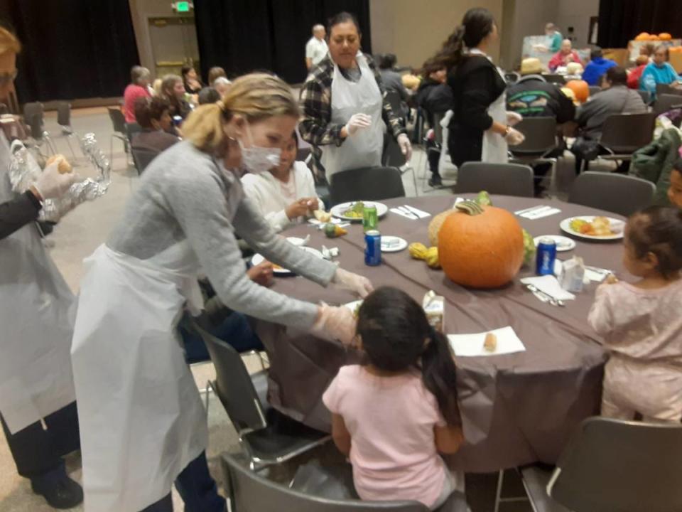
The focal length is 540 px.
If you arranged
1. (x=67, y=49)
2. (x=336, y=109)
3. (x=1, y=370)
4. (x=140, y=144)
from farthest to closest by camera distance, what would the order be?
(x=67, y=49)
(x=140, y=144)
(x=336, y=109)
(x=1, y=370)

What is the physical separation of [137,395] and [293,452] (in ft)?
1.75

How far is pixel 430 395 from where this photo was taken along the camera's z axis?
138 centimetres

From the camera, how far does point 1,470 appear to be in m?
2.49

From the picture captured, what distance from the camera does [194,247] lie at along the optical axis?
4.86 feet

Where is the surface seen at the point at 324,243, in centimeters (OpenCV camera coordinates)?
(-7, -5, 237)

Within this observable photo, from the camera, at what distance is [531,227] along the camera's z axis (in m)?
2.42

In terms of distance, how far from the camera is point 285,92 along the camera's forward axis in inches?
60.2

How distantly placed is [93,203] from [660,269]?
629cm

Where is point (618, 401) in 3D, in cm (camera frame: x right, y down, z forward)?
(77, 41, 151)

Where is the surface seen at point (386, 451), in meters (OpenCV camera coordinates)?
(0.12, 0.51, 1.42)

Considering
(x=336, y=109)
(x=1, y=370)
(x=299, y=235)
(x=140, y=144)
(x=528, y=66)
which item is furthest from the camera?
(x=528, y=66)

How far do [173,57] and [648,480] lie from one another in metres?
13.8

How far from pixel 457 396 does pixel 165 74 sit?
1315 centimetres

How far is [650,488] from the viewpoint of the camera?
4.42ft

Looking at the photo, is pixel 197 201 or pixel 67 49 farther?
pixel 67 49

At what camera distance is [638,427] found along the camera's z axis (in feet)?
4.01

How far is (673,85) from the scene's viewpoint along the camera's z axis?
274 inches

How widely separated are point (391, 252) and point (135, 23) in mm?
12491

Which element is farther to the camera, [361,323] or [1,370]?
[1,370]

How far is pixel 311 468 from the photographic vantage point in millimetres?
1682

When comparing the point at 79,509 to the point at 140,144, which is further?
the point at 140,144

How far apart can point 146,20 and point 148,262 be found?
503 inches
